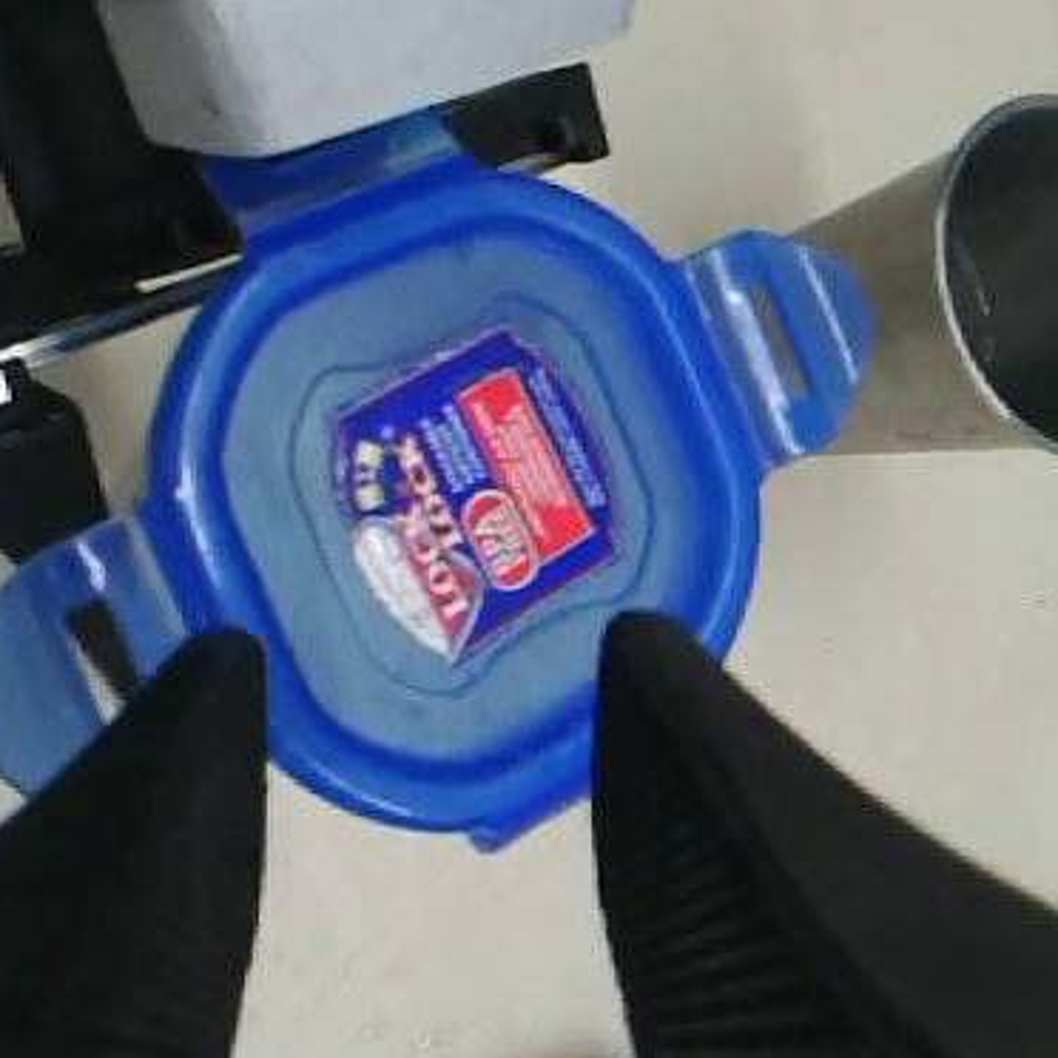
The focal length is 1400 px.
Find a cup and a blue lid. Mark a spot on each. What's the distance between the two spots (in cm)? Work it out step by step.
Cup: pixel (1030, 280), depth ≈ 39.2 cm
Blue lid: pixel (462, 430), depth ≈ 21.9 cm
Offset across the image ≈ 17.2 cm
Depth offset = 39.2 - 21.9 = 17.3 cm
Straight-line distance = sqrt(offset across the image^2 + depth offset^2) = sqrt(17.2^2 + 17.3^2) = 24.4 cm
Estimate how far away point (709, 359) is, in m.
0.242
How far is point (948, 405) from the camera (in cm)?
33.1
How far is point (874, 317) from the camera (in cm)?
34.9
